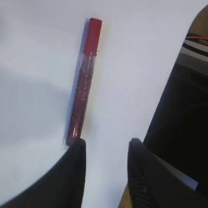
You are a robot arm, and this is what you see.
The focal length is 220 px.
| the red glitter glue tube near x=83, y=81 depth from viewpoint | 8in |
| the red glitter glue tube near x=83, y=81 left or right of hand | Left |
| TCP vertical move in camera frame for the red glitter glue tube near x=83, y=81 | Up |
